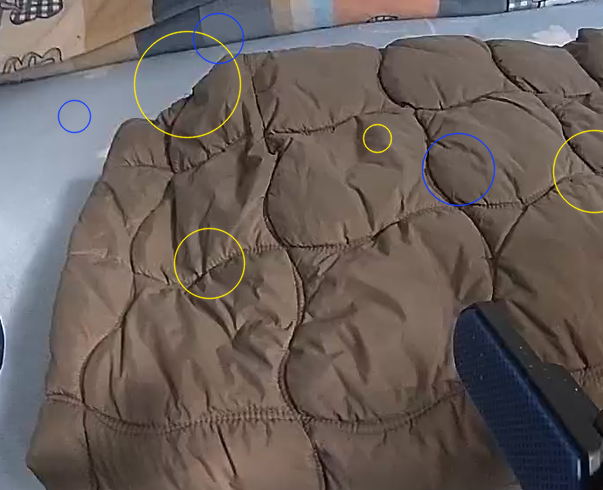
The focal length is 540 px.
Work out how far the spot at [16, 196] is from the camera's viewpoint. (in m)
Looking through the camera, the spot at [16, 196] is about 0.521 meters away.
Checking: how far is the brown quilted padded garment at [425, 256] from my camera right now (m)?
In camera coordinates, the brown quilted padded garment at [425, 256] has a depth of 0.255 meters.
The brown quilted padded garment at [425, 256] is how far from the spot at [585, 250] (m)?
The spot at [585, 250] and the brown quilted padded garment at [425, 256] sit about 0.081 meters from each other.
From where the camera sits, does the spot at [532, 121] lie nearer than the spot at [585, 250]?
no
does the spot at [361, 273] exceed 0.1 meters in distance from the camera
yes
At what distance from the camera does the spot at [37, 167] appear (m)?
Looking through the camera, the spot at [37, 167] is about 0.564 meters away.
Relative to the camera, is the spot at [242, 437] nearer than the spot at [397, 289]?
yes
